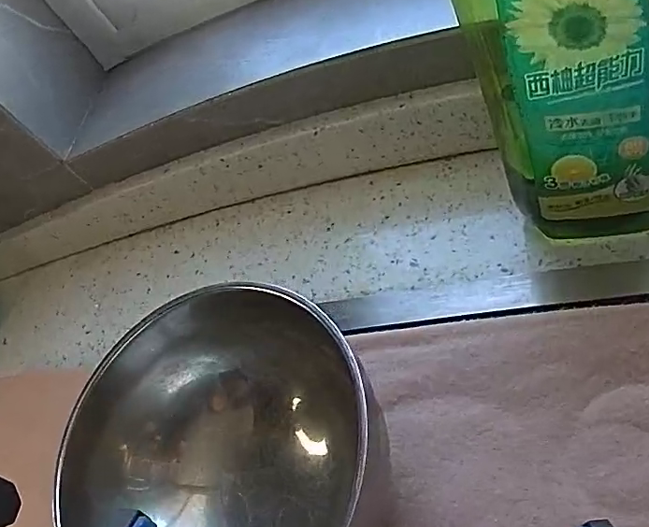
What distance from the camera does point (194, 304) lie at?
23.7 cm

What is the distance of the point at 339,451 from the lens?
0.200 meters

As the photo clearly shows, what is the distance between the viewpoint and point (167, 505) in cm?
22.2

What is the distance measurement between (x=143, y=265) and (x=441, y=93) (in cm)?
25.6

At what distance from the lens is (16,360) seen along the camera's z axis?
18.05 inches

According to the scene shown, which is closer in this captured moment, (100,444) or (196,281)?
(100,444)

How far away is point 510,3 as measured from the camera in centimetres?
17.9

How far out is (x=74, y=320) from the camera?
44.2 cm

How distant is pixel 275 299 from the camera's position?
0.717ft

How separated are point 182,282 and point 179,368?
0.171 m

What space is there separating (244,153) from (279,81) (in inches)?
2.26

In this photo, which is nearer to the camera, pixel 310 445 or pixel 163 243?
pixel 310 445

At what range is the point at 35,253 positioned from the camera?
1.622 ft

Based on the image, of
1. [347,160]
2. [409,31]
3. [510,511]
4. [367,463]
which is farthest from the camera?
[347,160]

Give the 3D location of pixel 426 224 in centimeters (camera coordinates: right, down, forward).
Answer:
(6.0, -2.4, 33.9)

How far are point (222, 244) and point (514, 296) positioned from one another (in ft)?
0.692

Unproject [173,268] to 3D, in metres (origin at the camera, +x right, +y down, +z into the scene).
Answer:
(-0.111, 0.002, 0.418)

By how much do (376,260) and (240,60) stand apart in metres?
0.162

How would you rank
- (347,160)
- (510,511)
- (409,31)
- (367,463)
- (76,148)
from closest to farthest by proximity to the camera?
(367,463), (510,511), (409,31), (347,160), (76,148)

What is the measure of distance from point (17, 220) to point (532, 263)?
43.2 centimetres

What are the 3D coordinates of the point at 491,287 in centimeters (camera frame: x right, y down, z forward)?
(8.8, 1.1, 29.6)

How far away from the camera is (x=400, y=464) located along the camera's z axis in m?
0.232

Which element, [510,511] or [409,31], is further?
[409,31]
